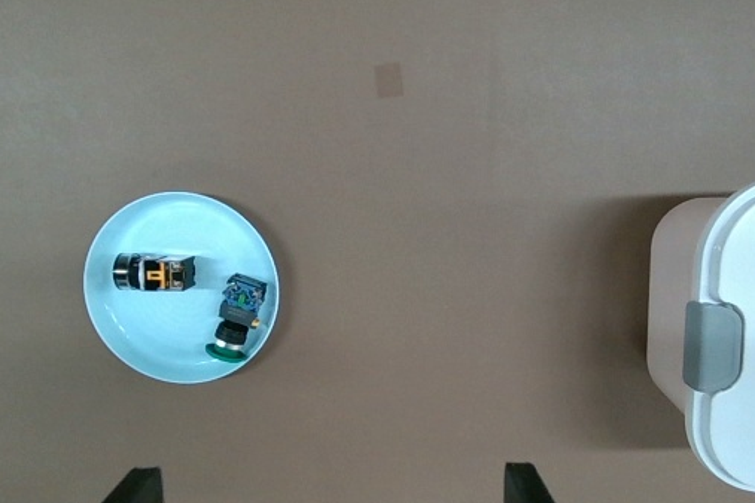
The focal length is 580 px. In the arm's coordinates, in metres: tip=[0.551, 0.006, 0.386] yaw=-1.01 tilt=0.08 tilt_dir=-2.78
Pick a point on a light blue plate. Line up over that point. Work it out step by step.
Light blue plate: at (158, 332)
Going straight down, the gripper lands at: (369, 253)
Gap right in the picture ~ -0.209 m
Gap up in the picture ~ -0.074 m
Picture right, in the arm's axes = (cos(yaw), sin(yaw)) = (cos(-1.01), sin(-1.01)) = (0.532, -0.847)
Picture up, in the arm's axes = (-sin(yaw), cos(yaw)) = (0.847, 0.532)
Move = gap right * picture right + gap up * picture up = -0.209 * (0.532, -0.847) + (-0.074) * (0.847, 0.532) = (-0.174, 0.138) m
Target = tip + move = (0.551, 0.006) + (-0.174, 0.138) = (0.377, 0.144) m
Length of the move = sqrt((-0.174)**2 + 0.138**2) = 0.222 m
Lined up before the move (within 0.02 m)? 0.222 >= 0.02, so no
